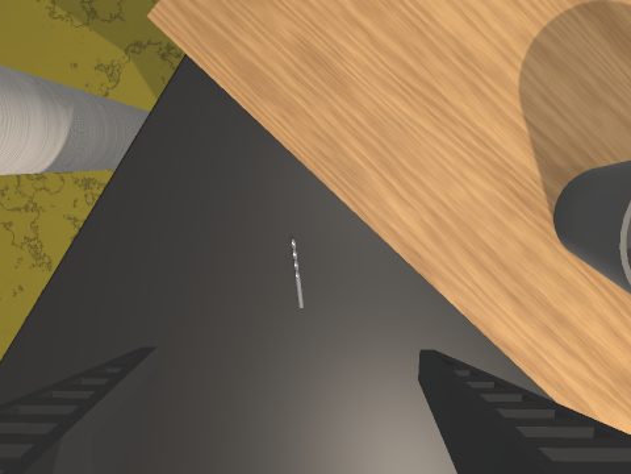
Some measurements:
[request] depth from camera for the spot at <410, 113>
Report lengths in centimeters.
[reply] 32.2 cm.
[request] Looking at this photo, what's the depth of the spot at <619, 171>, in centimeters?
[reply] 27.2 cm.
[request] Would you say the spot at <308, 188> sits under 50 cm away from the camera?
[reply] Yes.
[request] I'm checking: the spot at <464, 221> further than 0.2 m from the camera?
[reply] Yes.
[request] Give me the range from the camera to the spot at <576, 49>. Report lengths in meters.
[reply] 0.317 m.
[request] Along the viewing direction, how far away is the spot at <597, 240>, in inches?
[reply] 10.6 in.
